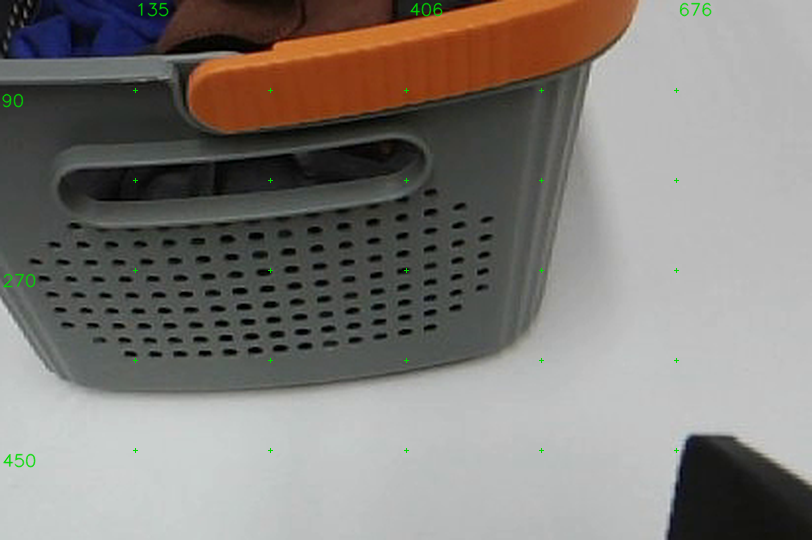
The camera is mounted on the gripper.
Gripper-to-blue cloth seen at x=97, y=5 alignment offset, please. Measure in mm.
103 millimeters left, then 16 millimeters up
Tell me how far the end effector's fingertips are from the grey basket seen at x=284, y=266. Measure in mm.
About 233 millimeters
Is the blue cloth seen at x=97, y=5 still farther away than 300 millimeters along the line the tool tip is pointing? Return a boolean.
True
